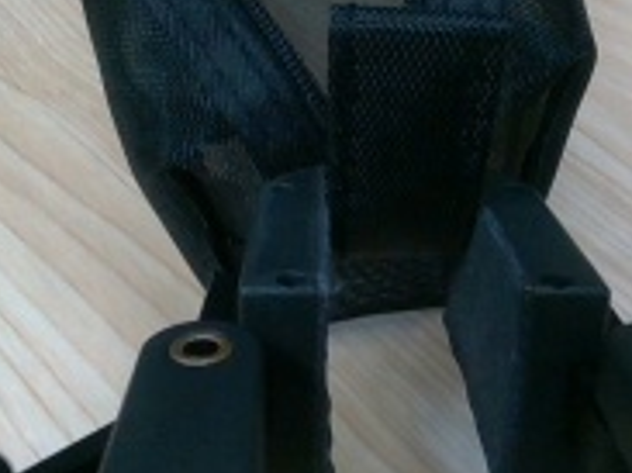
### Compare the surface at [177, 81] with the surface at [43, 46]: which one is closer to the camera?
surface at [177, 81]

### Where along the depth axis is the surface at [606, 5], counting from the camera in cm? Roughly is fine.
19

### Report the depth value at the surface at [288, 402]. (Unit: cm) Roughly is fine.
8

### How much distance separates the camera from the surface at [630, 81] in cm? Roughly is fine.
18

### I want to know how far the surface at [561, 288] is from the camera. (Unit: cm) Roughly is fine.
8

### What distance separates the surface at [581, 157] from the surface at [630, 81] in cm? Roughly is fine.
3

